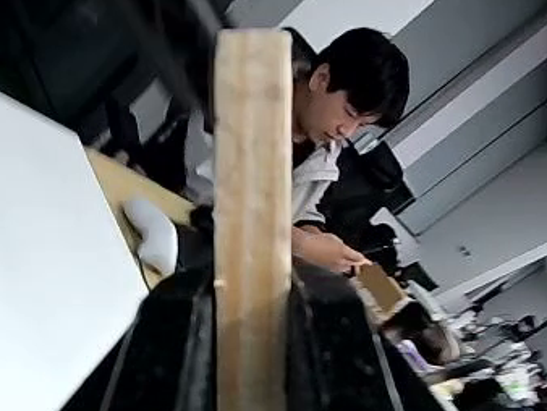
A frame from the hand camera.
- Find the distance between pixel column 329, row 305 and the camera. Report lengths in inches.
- 3.2 in.
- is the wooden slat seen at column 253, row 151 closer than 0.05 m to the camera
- No.
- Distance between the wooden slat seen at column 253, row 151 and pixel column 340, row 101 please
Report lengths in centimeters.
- 94.3 cm.
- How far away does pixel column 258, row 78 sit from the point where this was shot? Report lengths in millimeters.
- 90 mm.
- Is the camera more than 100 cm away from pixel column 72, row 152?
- No.
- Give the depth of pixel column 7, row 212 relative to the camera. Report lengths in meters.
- 0.451 m.
